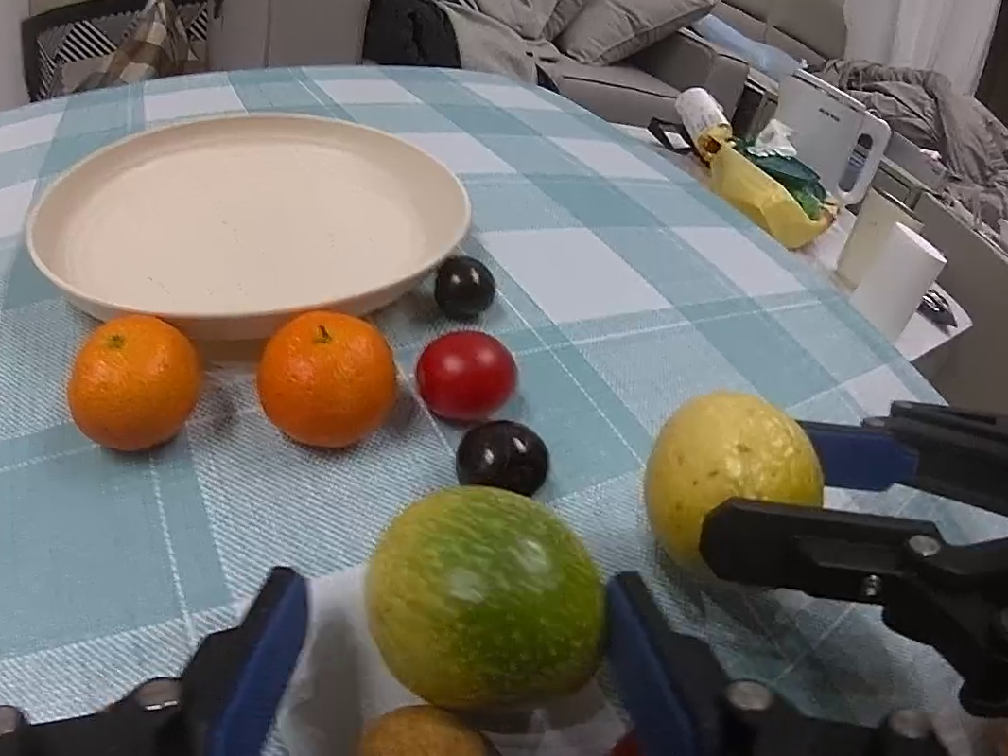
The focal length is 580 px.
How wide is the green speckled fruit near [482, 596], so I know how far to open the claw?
Looks like 1.8 in.

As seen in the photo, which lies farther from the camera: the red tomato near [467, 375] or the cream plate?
That's the cream plate.

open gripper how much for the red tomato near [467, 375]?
Just about 1.2 in.

